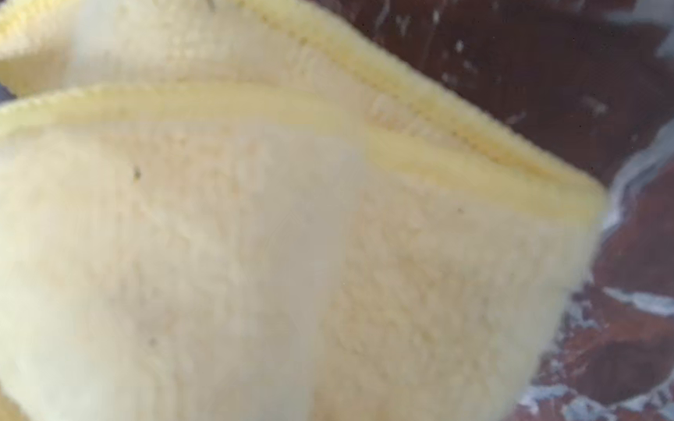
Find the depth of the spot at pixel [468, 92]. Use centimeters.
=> 14.7 centimeters
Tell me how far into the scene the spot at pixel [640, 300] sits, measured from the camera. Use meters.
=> 0.163 meters
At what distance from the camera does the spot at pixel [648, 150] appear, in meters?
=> 0.151 meters
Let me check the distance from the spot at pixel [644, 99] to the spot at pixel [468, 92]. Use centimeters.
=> 3.8 centimeters
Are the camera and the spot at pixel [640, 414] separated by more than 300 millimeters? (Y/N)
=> N
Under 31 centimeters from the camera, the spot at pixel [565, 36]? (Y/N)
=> Y
